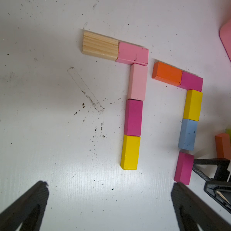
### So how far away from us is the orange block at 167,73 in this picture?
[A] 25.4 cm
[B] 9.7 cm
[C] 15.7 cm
A

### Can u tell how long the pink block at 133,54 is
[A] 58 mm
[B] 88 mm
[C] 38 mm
A

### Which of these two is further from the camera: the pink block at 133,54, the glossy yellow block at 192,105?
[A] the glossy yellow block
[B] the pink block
A

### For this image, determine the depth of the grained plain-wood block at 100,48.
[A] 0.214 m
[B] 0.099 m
A

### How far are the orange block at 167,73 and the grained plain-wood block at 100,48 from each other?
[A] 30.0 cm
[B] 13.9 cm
B

